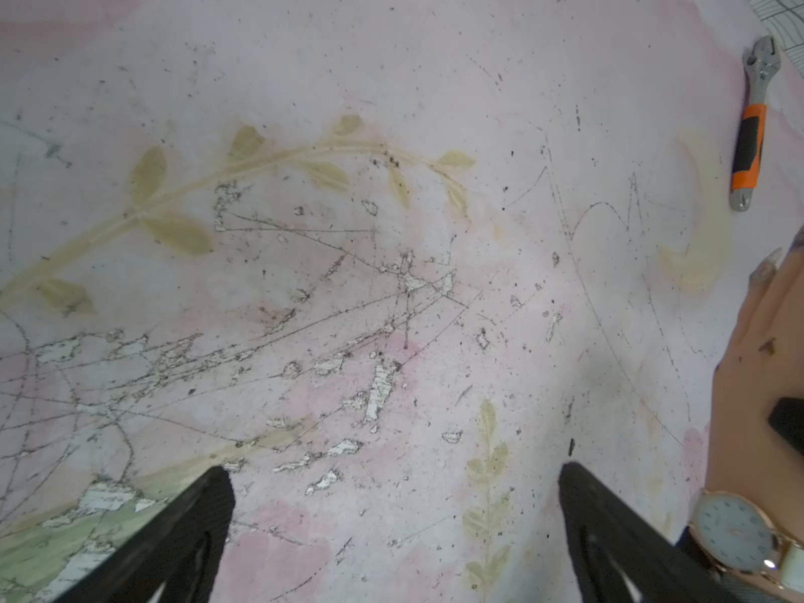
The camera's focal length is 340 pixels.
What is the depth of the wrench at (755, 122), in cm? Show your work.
Physical span ~ 19.4 cm
Opposite edges: (745, 210), (765, 36)
Span in pixels = sqrt((765 - 745)**2 + (210 - 36)**2) = 175 px
Depth = focal length * physical span / span in pixels = 340 * 19.4 / 175 = 37.7 cm
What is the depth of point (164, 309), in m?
0.156
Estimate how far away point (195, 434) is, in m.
0.160
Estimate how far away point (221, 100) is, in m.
0.167
